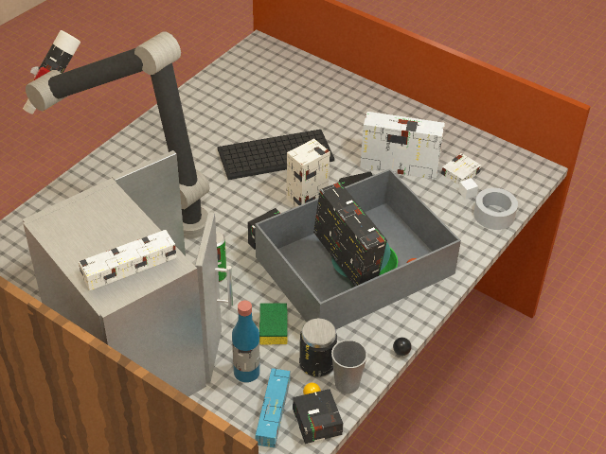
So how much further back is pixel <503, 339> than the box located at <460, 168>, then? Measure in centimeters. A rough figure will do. About 43 centimeters.
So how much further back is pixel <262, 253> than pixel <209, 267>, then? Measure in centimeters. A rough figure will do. About 39 centimeters.
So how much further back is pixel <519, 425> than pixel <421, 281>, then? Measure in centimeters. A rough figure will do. About 51 centimeters.
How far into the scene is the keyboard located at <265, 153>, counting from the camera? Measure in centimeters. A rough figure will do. About 294 centimeters.
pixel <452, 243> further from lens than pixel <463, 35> No.
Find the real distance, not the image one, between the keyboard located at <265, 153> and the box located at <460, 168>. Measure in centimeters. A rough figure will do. About 53 centimeters.
